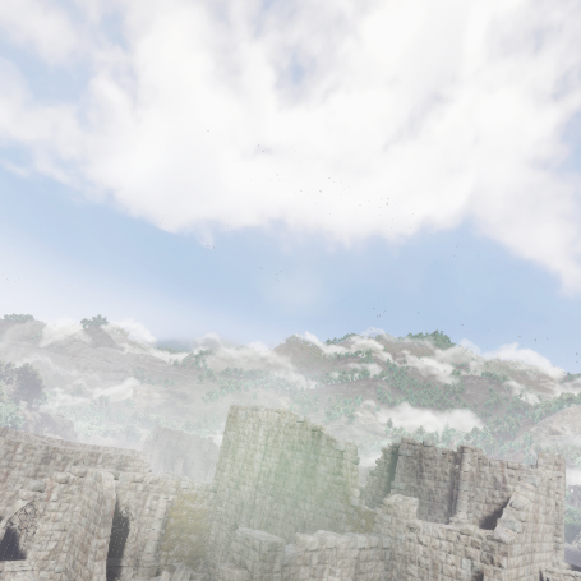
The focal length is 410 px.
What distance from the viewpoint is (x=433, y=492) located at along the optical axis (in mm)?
27821

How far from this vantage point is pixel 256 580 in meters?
12.2

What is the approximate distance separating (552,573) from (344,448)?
38.9 ft

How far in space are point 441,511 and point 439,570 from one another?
1046 centimetres

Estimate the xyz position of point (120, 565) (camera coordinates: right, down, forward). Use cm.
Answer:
(-1011, 1666, 2263)

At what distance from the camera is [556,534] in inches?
873

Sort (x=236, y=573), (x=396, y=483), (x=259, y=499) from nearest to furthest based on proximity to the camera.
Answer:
(x=236, y=573) → (x=259, y=499) → (x=396, y=483)

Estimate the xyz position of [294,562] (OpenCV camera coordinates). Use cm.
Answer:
(15, 1016, 1392)

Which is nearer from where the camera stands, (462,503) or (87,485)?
(87,485)

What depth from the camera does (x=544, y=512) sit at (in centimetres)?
2119

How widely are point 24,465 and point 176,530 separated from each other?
1020cm

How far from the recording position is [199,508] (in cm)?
2698

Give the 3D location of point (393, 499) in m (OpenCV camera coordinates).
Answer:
(5.36, 11.11, 19.99)

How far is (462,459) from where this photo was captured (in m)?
27.1

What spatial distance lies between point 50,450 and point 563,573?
2933cm

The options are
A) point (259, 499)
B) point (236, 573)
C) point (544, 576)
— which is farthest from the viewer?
point (259, 499)

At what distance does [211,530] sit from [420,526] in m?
15.8

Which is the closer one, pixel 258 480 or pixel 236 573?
pixel 236 573

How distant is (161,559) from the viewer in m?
24.4

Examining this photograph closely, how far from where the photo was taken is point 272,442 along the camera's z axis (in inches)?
1061

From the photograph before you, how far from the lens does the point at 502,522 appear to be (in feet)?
58.3

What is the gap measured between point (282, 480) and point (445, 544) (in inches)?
429

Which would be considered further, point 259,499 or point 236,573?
point 259,499
